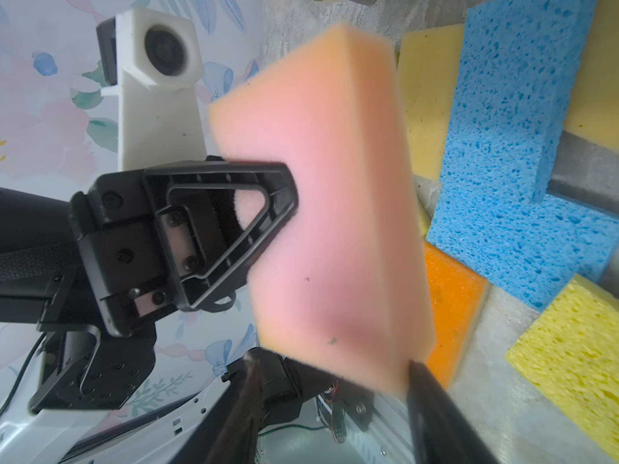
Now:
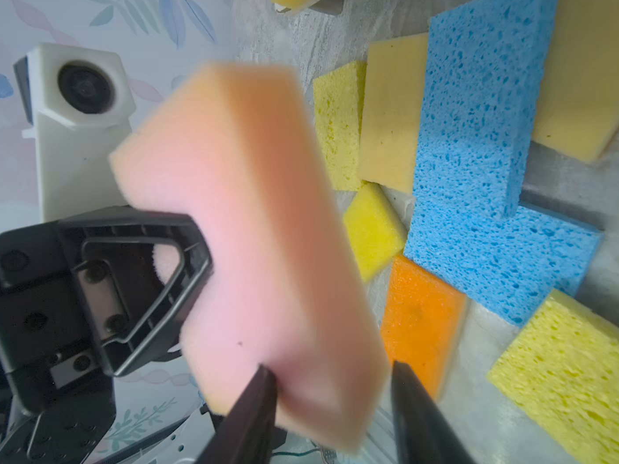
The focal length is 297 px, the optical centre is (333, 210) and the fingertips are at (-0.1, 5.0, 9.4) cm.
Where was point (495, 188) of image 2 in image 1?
[525, 174]
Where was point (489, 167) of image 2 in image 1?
[520, 154]
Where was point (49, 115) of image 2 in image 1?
[133, 74]
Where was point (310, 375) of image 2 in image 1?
[370, 311]
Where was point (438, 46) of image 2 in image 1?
[473, 36]
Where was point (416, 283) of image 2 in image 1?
[437, 267]
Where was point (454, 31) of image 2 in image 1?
[491, 22]
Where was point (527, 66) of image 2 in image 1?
[564, 56]
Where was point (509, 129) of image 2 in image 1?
[543, 117]
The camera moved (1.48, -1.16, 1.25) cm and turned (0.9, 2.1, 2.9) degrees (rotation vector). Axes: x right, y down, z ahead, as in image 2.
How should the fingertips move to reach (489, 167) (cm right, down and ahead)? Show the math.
Same point in image 1: (520, 154)
Lens distortion: small
With the camera's turn undone = (520, 154) rotated by (-0.9, -2.1, -2.9) degrees = (502, 151)
Disparity in y = 151 - 167 = -16 px
Pixels from centre = 151 - 210 = -59 px
Depth = (focal length × move down - pixels from centre × move ahead) / disparity = (297 × (-1.16) - (-59) × 1.25) / (-16) = (-344.52 - (-73.75)) / (-16) = -270.77 / (-16) = 16.9 cm
Right of the camera = (x - centre x) × depth / focal length = (489 - 333) × 16.9 / 297 = 8.9 cm
Down from the camera = (y - centre y) × depth / focal length = (167 - 210) × 16.9 / 297 = -2.4 cm
From the fingertips = (right, down, depth) - fingertips = (8.9, -2.4, 16.9) - (-0.1, 5.0, 9.4) = (9.0, -7.4, 7.5) cm
Would closing now pinch that exact spot? no
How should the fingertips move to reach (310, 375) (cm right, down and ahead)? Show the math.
Same point in image 1: (370, 311)
Lens distortion: small
With the camera's turn undone = (370, 311) rotated by (-0.9, -2.1, -2.9) degrees = (364, 314)
Disparity in y = 314 - 375 = -61 px
Pixels from centre = 314 - 210 = 104 px
Depth = (focal length × move down - pixels from centre × move ahead) / disparity = (297 × (-1.16) - 104 × 1.25) / (-61) = (-344.52 - 130) / (-61) = -474.52 / (-61) = 7.8 cm
Right of the camera ≈ -0.6 cm
Down from the camera ≈ 4.1 cm
From the fingertips = (right, down, depth) - fingertips = (-0.6, 4.1, 7.8) - (-0.1, 5.0, 9.4) = (-0.5, -0.9, -1.6) cm
Would closing now pinch that exact spot? maybe
